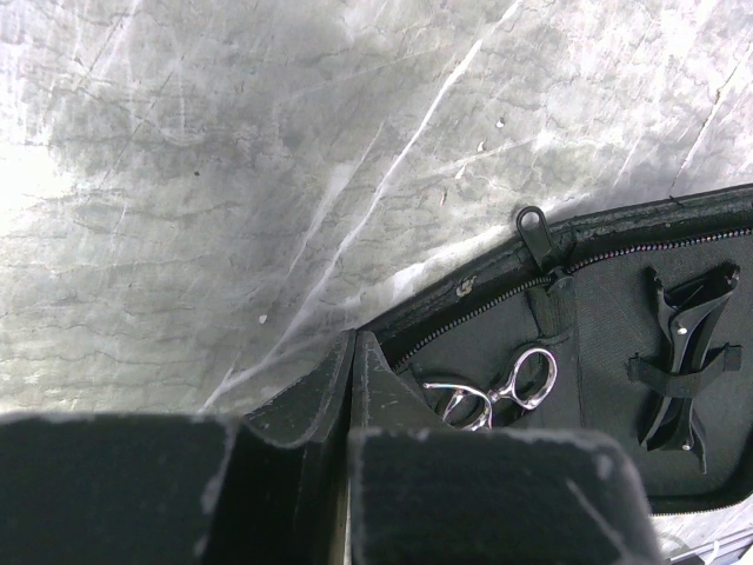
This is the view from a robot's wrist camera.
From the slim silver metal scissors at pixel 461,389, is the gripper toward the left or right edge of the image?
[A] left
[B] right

A

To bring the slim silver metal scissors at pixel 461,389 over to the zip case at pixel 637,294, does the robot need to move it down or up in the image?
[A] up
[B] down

A

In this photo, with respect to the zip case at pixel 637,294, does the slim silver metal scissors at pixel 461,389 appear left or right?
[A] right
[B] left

B

